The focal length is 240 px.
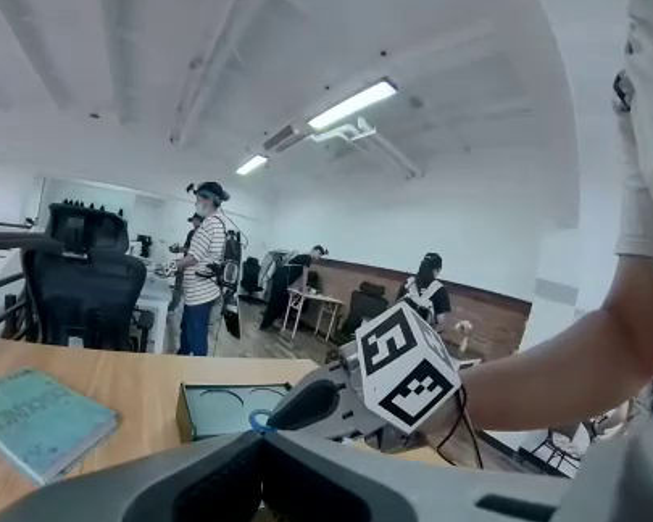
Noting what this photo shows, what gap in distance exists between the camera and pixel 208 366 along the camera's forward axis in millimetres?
594

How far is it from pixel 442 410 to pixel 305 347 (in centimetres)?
342.1

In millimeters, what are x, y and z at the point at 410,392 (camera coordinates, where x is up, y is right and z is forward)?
(-98, 70, 175)

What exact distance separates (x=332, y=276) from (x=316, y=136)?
2.29 metres

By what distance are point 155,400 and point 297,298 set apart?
12.322 feet

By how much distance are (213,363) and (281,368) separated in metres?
0.24

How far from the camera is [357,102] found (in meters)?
2.38

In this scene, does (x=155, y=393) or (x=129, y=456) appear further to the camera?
(x=155, y=393)

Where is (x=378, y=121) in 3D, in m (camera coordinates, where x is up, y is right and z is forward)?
(1.842, 0.736, 3.246)

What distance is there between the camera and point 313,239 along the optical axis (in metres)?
4.90

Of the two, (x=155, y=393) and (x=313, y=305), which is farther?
(x=313, y=305)

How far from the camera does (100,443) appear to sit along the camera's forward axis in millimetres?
195

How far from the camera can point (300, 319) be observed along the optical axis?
473.4 cm

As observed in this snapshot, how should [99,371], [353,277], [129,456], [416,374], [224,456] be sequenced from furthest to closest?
1. [353,277]
2. [99,371]
3. [129,456]
4. [416,374]
5. [224,456]

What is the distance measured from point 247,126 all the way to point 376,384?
16.074 ft

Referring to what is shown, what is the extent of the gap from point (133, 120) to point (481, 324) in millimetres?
6838

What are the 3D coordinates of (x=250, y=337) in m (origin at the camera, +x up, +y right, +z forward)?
(-1.046, -1.020, 3.122)

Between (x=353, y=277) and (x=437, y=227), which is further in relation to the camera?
(x=353, y=277)

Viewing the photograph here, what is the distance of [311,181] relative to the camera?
17.303ft

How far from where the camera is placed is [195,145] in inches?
198.33

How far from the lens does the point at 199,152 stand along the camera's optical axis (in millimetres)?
5105

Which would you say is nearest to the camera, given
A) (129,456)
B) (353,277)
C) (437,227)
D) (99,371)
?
(129,456)

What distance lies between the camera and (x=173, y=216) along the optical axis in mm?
4940
